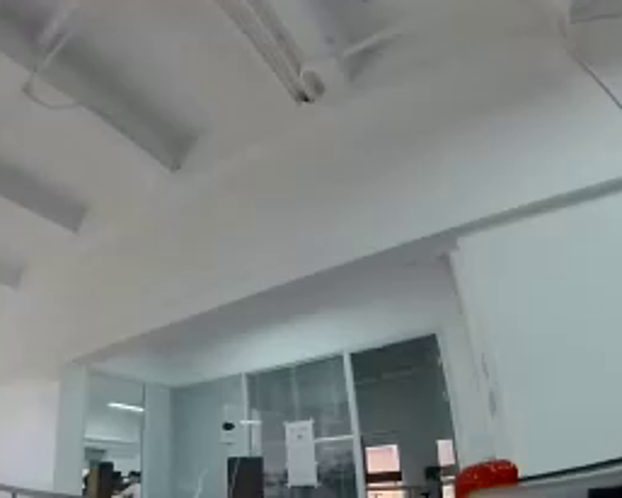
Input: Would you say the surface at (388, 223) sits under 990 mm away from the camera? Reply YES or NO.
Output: NO
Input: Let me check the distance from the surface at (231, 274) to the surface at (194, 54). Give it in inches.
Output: It's about 60.8 in.
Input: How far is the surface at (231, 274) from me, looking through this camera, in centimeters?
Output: The surface at (231, 274) sits about 217.9 cm away.
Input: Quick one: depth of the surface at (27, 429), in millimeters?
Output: Depth: 2835 mm.
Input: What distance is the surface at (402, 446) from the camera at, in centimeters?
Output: About 335.3 cm.
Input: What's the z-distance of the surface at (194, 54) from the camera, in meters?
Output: Around 2.399 m.
